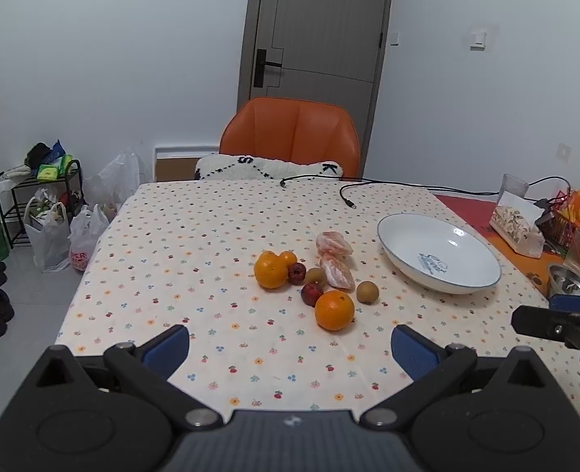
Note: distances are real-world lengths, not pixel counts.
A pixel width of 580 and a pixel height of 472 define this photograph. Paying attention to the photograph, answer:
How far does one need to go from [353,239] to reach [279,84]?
1510 mm

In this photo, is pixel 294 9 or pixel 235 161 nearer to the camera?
pixel 235 161

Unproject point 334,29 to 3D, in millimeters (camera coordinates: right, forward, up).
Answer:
(267, 1558, 1272)

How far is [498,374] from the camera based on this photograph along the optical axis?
6.5cm

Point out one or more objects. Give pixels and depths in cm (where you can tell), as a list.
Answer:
- orange chair (291, 138): 106.1 cm
- rack (16, 213)
- empty white plate (481, 264): 42.3 cm
- small tangerine (288, 258): 38.3 cm

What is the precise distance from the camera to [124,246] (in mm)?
399

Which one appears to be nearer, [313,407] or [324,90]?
[313,407]

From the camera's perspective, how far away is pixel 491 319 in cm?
34.0

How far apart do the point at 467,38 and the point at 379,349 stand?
56.78 inches

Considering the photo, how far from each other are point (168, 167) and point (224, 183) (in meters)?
1.21

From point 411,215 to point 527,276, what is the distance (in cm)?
26.9

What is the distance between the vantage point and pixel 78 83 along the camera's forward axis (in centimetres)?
133.1

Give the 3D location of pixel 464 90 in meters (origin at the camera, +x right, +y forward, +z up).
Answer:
(0.779, 1.108, 0.667)

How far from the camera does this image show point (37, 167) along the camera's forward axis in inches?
52.42

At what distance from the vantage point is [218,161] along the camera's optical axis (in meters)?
0.96

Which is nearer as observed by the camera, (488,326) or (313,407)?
(313,407)

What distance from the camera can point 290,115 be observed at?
1.04 meters

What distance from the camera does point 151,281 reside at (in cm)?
34.1
